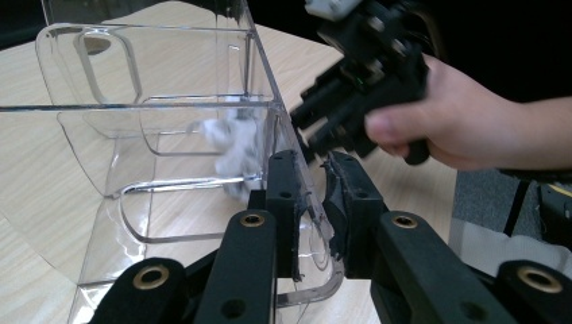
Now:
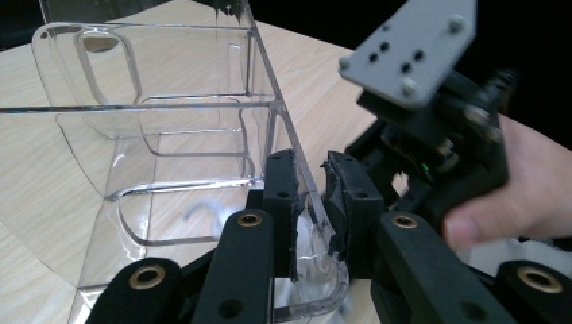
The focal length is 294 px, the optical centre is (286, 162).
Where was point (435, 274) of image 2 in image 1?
on the gripper
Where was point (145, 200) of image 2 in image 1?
[144, 198]
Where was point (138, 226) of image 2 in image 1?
[138, 223]
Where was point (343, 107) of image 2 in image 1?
hidden
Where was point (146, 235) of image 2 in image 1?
[145, 232]
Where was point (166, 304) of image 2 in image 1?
on the gripper
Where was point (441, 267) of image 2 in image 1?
on the gripper
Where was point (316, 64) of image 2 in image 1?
[309, 64]
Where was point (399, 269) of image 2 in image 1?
on the gripper
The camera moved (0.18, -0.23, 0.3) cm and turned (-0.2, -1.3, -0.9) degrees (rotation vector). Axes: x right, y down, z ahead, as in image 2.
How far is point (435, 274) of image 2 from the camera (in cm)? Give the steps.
In image 1: it moves with the camera, so can't triangulate
Depth by eye ≈ 5.4 cm
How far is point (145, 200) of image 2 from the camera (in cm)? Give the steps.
In image 1: (144, 198)
Lens distortion: small
With the camera's turn undone = (144, 198) rotated by (0.2, 1.3, 0.9) degrees = (152, 194)
Disparity in x = 152 - 145 = 7 px, too small to triangulate
Depth by eye ≈ 25.2 cm
